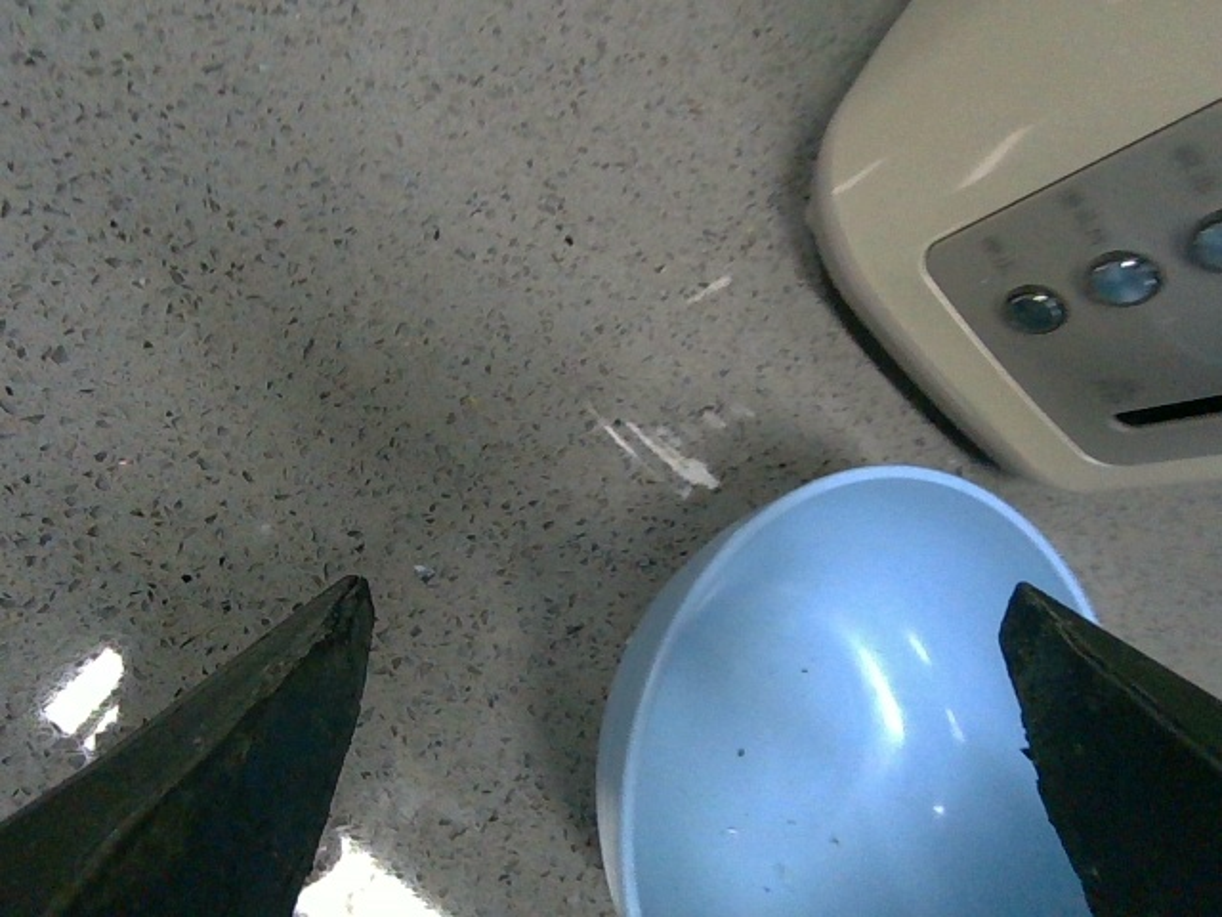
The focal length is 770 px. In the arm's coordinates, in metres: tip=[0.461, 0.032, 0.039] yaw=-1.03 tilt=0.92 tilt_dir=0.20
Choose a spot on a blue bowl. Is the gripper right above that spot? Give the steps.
Blue bowl: pixel (812, 744)
Where the gripper would land: (496, 654)
Gap right in the image ≈ 0.091 m
Gap up in the image ≈ -0.018 m
Image right, in the arm's axes = (cos(yaw), sin(yaw)) = (cos(-1.03), sin(-1.03)) = (0.515, -0.857)
Image up, in the arm's axes = (-sin(yaw), cos(yaw)) = (0.857, 0.515)
Move = gap right × image right + gap up × image up = 0.091 × (0.515, -0.857) + (-0.018) × (0.857, 0.515) = (0.031, -0.087) m
New position = tip + move = (0.461, 0.032) + (0.031, -0.087) = (0.492, -0.055) m
Distance to move = √(0.031² + (-0.087)²) = 0.092 m
Lined up (within 0.02 m)? 0.092 ≥ 0.02, so no
